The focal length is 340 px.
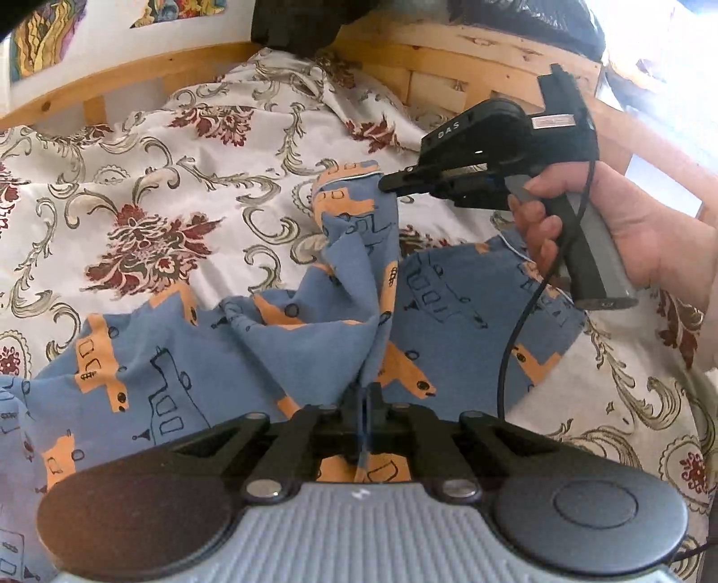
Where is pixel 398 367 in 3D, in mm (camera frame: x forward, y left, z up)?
(217, -24, -38)

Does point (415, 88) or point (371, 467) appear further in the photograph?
point (415, 88)

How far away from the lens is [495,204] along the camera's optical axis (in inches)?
10.19

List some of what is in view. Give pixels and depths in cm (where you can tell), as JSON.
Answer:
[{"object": "bed sheet", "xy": [134, 188], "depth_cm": 31.5}, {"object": "pants", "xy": [314, 332]}]

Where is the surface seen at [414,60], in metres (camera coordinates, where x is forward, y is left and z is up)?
(0.504, -0.102, 0.484)

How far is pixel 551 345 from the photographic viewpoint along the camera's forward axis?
0.778 feet

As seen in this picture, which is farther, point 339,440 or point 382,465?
point 382,465

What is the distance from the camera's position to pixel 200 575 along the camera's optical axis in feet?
0.113

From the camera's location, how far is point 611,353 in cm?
23.0

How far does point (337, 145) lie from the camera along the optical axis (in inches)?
16.76

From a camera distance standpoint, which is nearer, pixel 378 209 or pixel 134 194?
pixel 378 209

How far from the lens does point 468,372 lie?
217 mm

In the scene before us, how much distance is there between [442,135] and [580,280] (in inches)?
5.53

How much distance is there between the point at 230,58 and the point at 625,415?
876mm

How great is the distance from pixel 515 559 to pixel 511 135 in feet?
0.756

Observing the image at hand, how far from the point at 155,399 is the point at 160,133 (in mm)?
373

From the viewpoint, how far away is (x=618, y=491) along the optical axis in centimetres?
4.5

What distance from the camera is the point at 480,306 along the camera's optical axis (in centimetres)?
26.3
